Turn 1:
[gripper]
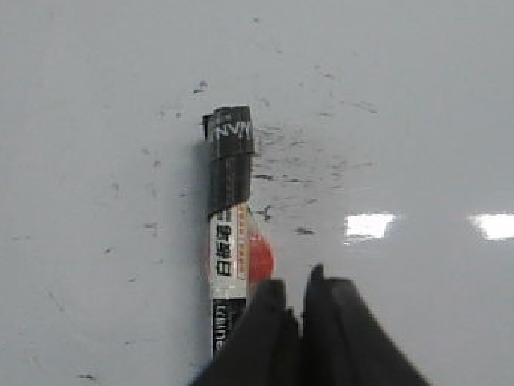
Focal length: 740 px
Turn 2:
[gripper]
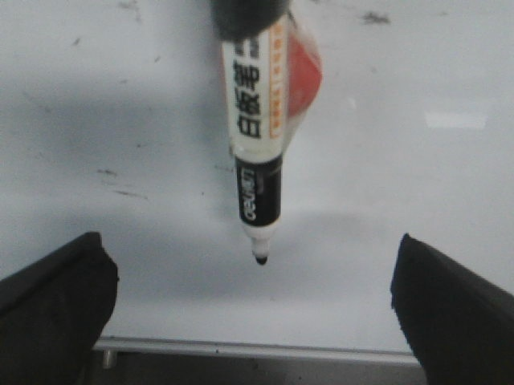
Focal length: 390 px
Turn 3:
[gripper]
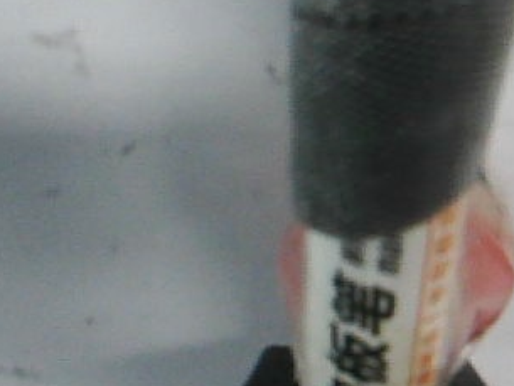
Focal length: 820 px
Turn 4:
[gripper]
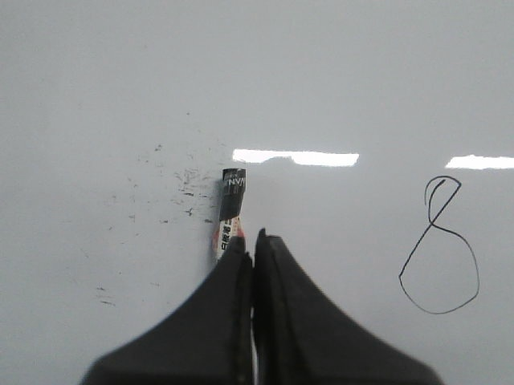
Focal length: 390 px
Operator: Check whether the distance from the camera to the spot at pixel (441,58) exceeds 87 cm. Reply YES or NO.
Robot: NO.
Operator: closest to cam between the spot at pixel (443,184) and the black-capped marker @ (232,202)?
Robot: The black-capped marker @ (232,202).
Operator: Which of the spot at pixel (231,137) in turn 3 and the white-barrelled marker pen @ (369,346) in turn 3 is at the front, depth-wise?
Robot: The white-barrelled marker pen @ (369,346) in turn 3.
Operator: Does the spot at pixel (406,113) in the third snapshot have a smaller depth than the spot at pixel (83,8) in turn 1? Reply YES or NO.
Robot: YES.
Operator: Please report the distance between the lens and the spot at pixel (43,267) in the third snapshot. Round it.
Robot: 13 cm.
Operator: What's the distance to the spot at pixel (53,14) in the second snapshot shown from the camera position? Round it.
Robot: 12 cm.
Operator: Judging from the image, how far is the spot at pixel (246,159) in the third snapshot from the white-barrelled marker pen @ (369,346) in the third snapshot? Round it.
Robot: 4 cm.
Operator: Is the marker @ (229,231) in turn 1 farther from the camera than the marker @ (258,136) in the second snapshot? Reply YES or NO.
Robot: YES.
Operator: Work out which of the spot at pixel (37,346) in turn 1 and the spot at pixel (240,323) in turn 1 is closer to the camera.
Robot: The spot at pixel (240,323) in turn 1.
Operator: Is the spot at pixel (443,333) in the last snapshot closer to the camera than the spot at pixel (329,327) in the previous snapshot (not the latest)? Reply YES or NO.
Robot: NO.
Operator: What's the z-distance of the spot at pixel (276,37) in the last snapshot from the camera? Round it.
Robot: 38 cm.
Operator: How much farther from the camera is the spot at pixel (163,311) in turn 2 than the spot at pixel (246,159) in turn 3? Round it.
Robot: 15 cm.
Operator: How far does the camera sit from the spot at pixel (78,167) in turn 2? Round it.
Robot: 16 cm.
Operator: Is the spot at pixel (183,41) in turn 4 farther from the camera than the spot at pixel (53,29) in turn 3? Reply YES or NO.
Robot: YES.
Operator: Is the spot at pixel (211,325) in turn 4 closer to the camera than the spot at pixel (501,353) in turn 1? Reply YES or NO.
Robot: YES.
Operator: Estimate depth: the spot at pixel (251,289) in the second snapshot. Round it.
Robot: 24 cm.
